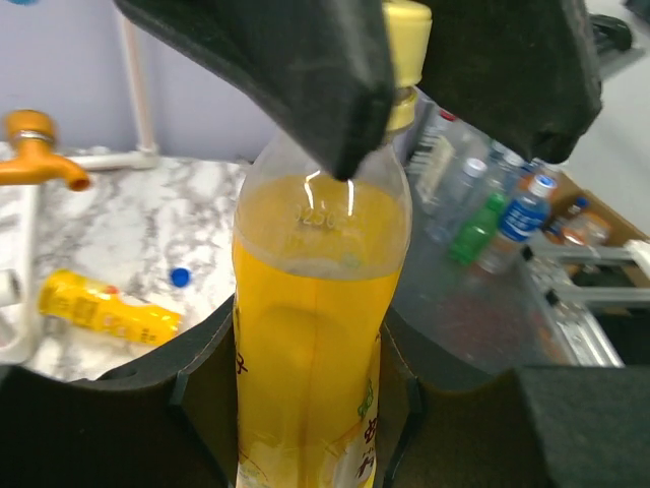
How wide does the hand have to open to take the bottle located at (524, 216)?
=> approx. 5.8 cm
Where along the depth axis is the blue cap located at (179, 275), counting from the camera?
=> approx. 62.6 cm
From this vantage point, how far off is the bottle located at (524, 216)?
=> approx. 66.8 cm
